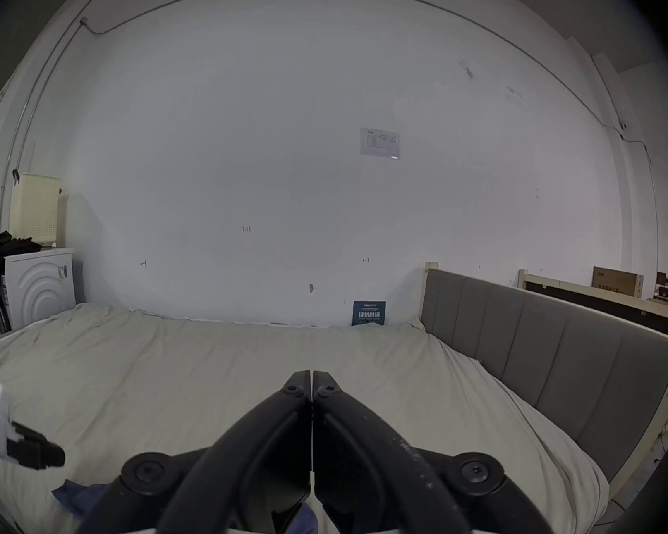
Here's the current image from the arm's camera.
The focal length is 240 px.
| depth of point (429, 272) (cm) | 113.4 |
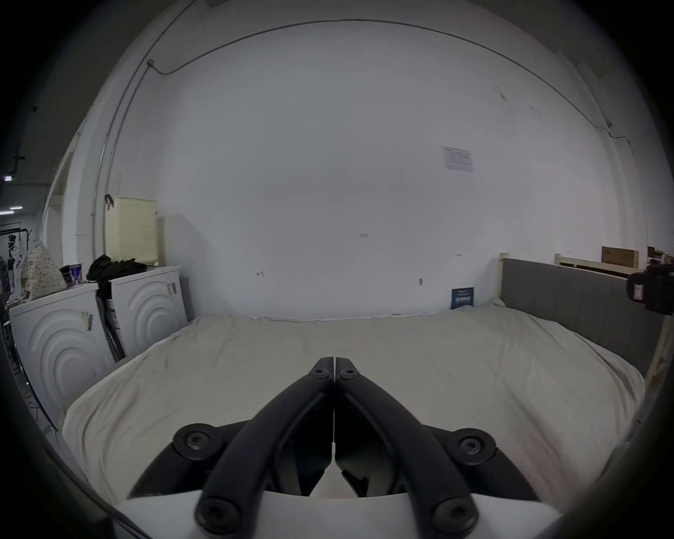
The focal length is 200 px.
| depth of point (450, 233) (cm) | 110.1 |
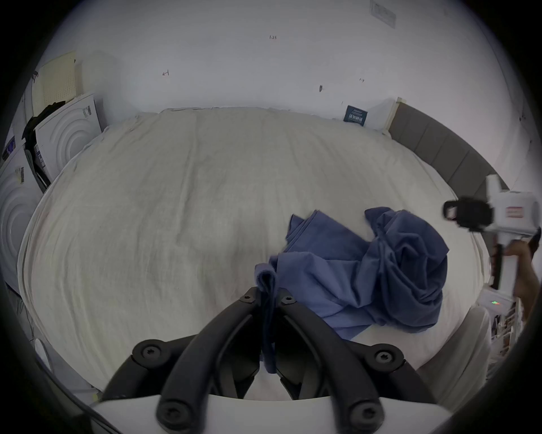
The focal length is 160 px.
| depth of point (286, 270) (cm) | 18.1 |
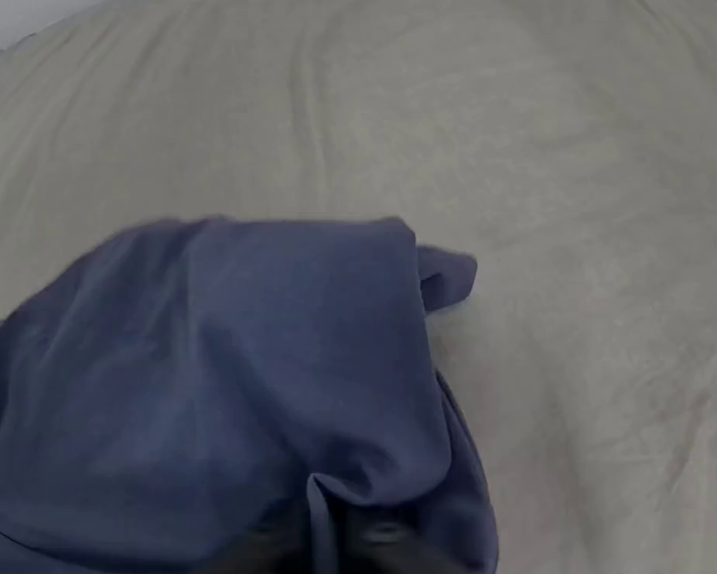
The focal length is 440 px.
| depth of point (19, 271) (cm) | 22.3 |
